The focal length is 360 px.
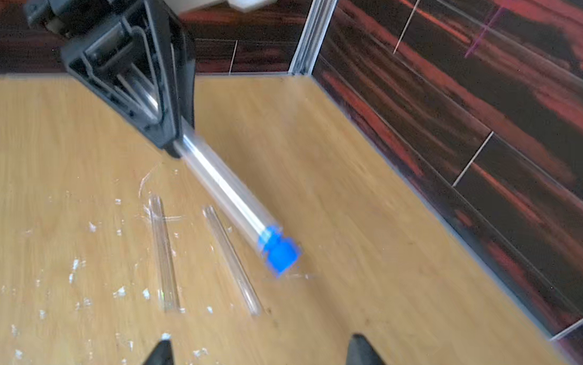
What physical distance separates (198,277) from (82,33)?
0.939ft

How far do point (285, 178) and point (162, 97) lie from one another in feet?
1.290

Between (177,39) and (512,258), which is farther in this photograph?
(512,258)

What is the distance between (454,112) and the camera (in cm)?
60.4

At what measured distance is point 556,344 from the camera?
0.523m

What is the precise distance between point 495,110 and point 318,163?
27.4cm

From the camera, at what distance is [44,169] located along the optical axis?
44.3 centimetres

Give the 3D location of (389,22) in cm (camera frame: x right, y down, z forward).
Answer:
(18.2, -28.6, 68.2)

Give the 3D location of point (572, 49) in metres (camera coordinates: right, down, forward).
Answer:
(0.340, -0.155, 0.465)

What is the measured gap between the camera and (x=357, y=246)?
53.0 cm

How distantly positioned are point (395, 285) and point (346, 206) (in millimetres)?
132

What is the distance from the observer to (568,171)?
0.494m

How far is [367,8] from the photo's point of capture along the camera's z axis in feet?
2.363

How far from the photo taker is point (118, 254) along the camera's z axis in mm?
398

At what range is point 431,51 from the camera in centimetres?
61.7

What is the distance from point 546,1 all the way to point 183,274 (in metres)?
0.552

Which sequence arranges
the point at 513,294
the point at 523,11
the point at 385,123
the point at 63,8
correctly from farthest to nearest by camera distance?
the point at 385,123, the point at 513,294, the point at 523,11, the point at 63,8

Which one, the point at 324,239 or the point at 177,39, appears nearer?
the point at 177,39

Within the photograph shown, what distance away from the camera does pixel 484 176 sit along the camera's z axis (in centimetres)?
58.3

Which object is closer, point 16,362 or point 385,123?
point 16,362

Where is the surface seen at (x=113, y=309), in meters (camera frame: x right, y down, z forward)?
(-0.184, 0.120, 0.356)

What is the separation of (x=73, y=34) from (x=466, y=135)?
565 mm

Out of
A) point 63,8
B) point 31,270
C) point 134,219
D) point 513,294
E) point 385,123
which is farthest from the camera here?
point 385,123
